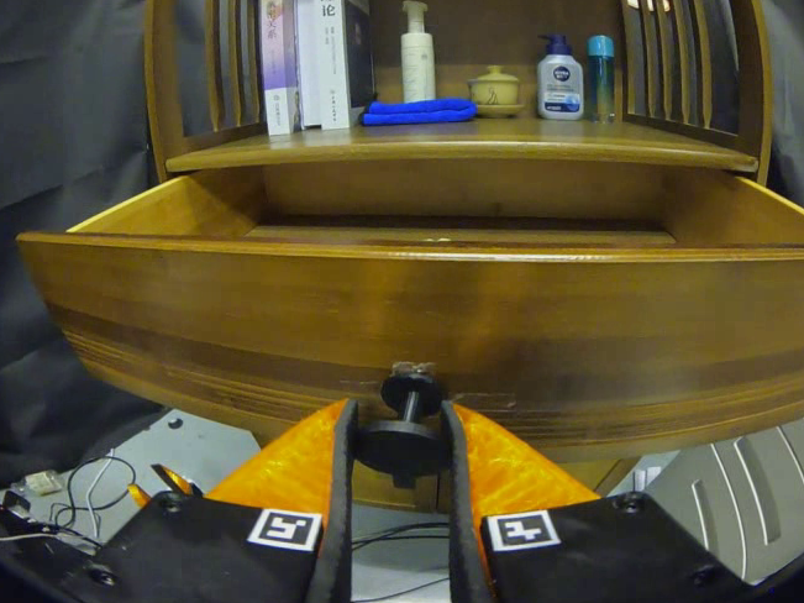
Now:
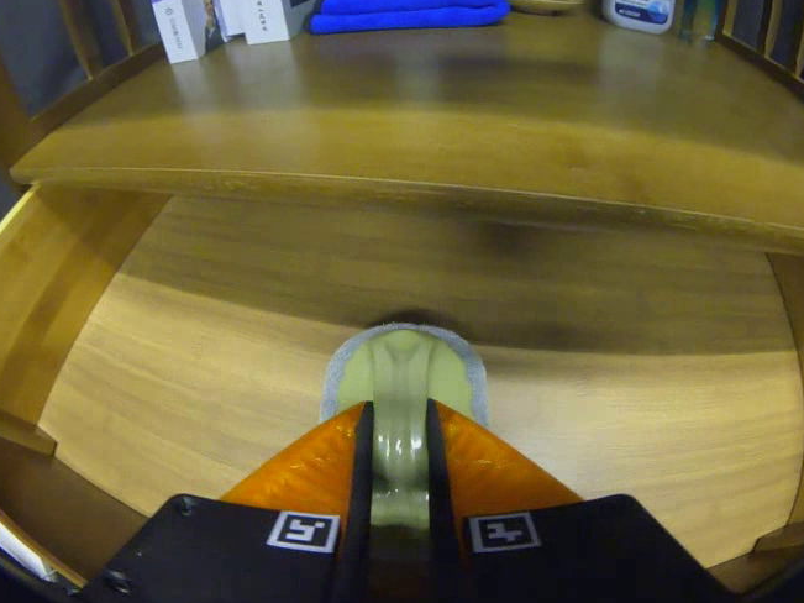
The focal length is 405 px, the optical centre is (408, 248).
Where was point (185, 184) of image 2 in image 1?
[329, 153]
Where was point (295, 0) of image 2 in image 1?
[353, 104]
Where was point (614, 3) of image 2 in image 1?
[544, 102]
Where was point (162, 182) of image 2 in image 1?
[314, 153]
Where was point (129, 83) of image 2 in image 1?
[240, 141]
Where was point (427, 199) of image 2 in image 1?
[443, 148]
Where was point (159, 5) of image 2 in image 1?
[270, 92]
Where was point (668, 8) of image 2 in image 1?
[579, 99]
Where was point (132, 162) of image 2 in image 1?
[290, 149]
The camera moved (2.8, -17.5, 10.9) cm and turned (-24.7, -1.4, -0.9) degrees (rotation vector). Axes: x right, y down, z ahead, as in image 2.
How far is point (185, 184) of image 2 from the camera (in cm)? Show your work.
In image 1: (329, 153)
Lens distortion: too large to triangulate
Depth ≈ 12.7 cm
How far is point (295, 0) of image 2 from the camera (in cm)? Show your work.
In image 1: (353, 104)
Lens distortion: too large to triangulate
Depth ≈ 23.1 cm
